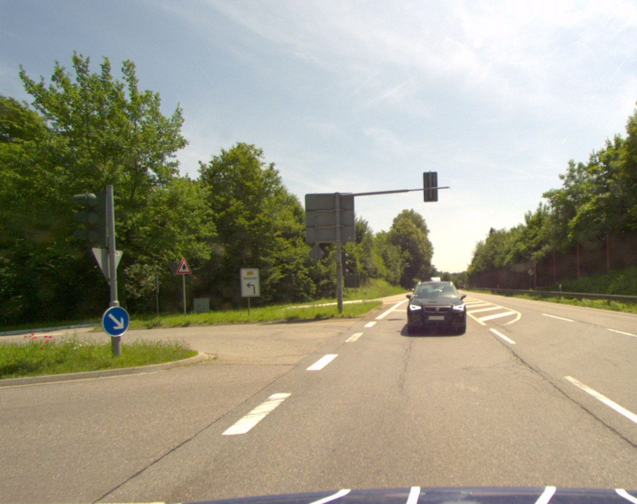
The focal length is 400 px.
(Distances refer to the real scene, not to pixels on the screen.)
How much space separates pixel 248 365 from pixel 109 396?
2426 millimetres

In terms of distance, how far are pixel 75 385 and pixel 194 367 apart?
5.94 feet

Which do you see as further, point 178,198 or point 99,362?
point 178,198

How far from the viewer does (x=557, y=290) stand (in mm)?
32628

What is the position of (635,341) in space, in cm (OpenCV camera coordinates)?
(835, 231, 876)

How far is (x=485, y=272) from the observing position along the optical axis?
238 feet

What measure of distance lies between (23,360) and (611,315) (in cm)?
2021

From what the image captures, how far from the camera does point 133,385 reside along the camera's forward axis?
7.77m

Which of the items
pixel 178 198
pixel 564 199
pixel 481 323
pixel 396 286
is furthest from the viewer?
pixel 396 286

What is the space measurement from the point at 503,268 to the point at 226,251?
126ft

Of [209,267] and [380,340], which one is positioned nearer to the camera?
[380,340]

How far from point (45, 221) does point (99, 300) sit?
1045cm

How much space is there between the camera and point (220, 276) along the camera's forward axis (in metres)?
36.9

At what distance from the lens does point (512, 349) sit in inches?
333

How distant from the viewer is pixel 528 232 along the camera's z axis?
4290cm

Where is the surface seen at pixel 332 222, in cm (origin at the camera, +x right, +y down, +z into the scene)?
(85, -132, 1909)

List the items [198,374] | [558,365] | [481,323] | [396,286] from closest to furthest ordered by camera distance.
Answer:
[558,365] < [198,374] < [481,323] < [396,286]

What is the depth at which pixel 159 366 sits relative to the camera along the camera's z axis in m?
8.62

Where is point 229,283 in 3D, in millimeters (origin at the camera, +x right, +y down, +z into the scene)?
(-6847, 2752, 36034)

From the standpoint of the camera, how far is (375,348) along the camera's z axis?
966 cm

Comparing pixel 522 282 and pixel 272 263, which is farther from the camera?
pixel 522 282

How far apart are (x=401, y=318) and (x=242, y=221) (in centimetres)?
1759

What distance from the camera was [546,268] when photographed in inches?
1439
